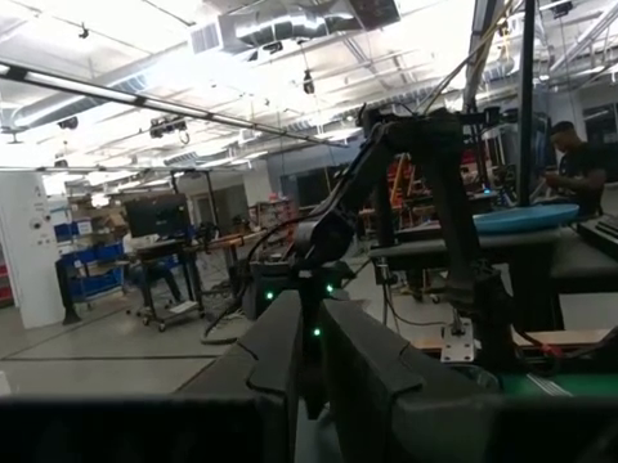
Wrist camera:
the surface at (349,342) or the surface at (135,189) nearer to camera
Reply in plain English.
Looks like the surface at (349,342).
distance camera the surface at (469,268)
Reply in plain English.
That's 0.67 m.
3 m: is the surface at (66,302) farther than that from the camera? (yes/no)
yes
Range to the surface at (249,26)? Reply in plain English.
Around 3.91 m.
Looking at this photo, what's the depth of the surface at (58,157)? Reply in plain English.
Around 5.61 m.
